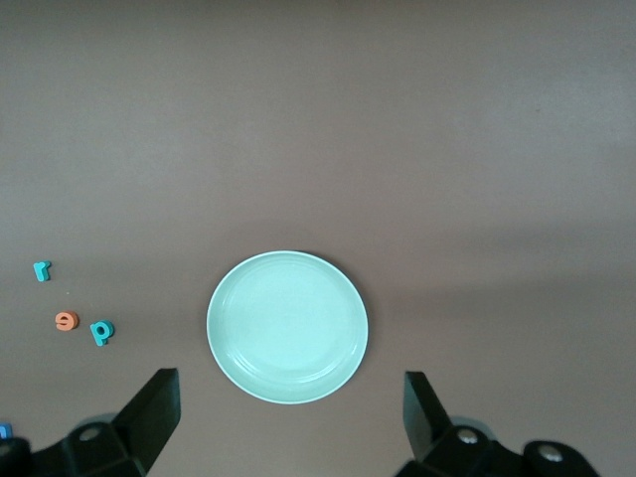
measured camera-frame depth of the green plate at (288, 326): 48.9 centimeters
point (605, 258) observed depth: 45.3 centimeters
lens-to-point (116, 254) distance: 49.2 centimeters
